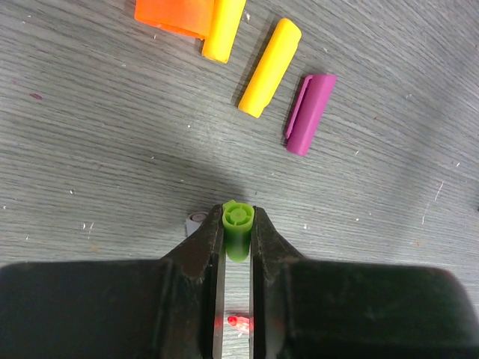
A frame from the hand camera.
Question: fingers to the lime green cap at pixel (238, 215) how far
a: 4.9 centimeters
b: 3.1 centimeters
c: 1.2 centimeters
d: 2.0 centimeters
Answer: b

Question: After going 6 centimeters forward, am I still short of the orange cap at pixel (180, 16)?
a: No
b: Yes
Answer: a

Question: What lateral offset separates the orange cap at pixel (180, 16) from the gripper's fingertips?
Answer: 1.9 centimeters to the left.

